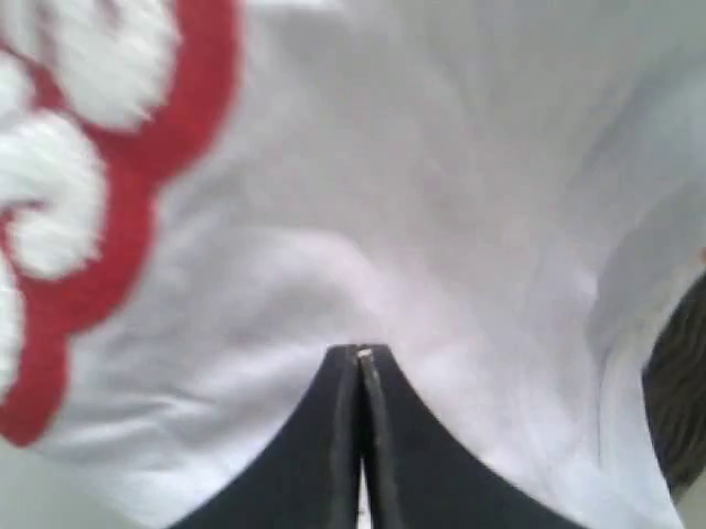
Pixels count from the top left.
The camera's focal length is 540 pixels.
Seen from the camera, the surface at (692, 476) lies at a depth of 0.31 m.
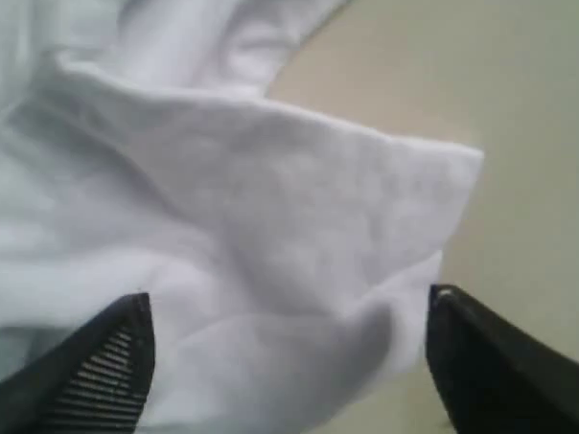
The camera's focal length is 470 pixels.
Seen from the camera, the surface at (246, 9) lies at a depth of 0.12 m.
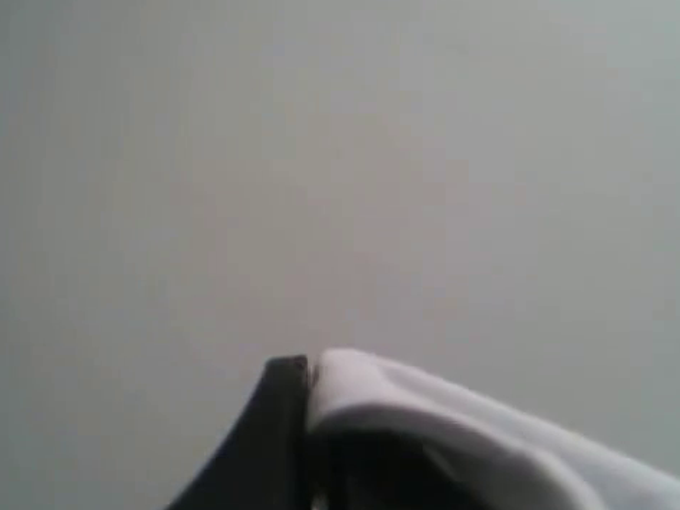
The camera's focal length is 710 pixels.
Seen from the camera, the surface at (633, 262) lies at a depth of 0.41 m.
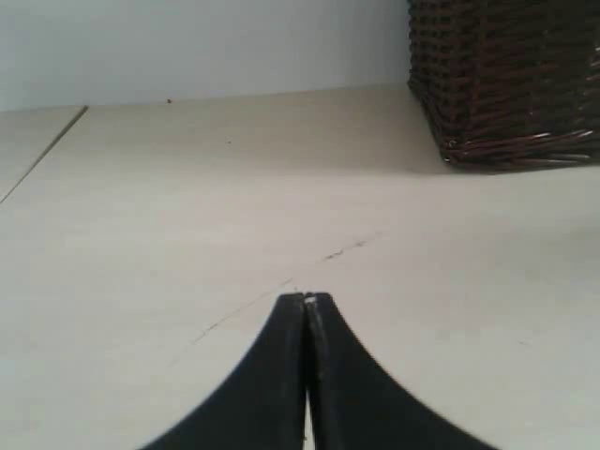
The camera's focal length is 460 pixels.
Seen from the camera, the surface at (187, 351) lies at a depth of 0.32 m.
